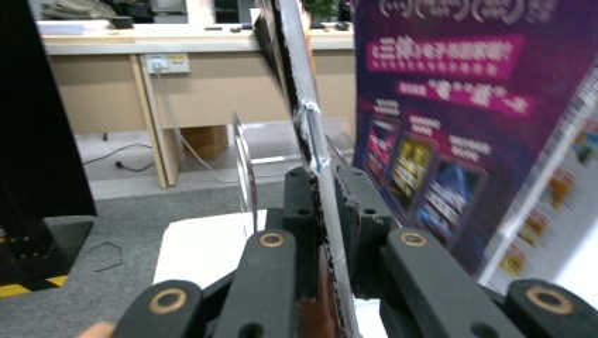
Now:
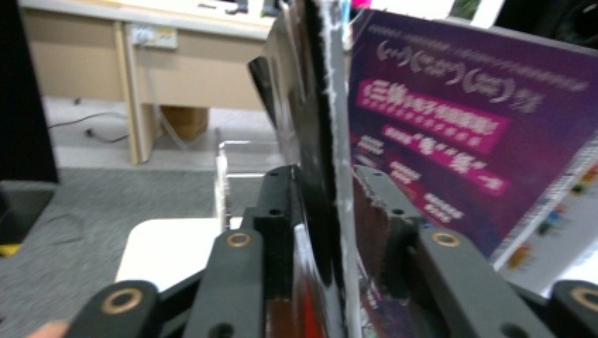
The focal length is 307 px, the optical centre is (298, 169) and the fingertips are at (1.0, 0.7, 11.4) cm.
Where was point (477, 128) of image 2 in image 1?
[492, 55]
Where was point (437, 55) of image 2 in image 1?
out of view
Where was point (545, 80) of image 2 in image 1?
out of view
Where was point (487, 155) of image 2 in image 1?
[507, 79]
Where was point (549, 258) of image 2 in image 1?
[593, 193]
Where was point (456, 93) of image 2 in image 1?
[463, 27]
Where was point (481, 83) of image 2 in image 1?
[487, 7]
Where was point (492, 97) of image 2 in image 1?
[503, 19]
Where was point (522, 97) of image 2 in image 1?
[534, 9]
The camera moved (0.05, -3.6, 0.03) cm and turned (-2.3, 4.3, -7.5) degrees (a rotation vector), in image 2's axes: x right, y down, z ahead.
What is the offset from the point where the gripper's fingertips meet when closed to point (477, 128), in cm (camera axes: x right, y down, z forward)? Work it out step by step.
Same point in image 1: (492, 55)
Lens distortion: small
With the camera's turn undone = (492, 55) rotated by (2.3, -4.3, 7.5) degrees = (477, 70)
Shift in y = 70 - 128 = -58 px
Pixels from centre = 70 - 169 = -99 px
Depth = (focal length * move down - pixels from centre * move ahead) / shift = (307 * (-3.6) - (-99) * 0.03) / (-58) = (-1105.2 - (-2.97)) / (-58) = -1102.23 / (-58) = 19.0 cm
Right of the camera = (x - centre x) * depth / focal length = (477 - 298) * 19.0 / 307 = 11.1 cm
Down from the camera = (y - centre y) * depth / focal length = (128 - 169) * 19.0 / 307 = -2.5 cm
From the fingertips = (right, down, depth) - fingertips = (11.1, -2.5, 19.0) - (1.0, 0.7, 11.4) = (10.1, -3.2, 7.6) cm
Between the fingers? no
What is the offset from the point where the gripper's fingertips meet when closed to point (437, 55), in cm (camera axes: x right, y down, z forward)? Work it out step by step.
Same point in image 1: out of view, so can't triangulate
Depth: about 20.6 cm
Right of the camera: about 9.5 cm
Down from the camera: about -7.7 cm
From the fingertips = (right, down, depth) - fingertips = (9.5, -7.7, 20.6) - (1.0, 0.7, 11.4) = (8.5, -8.4, 9.2) cm
Between the fingers? no
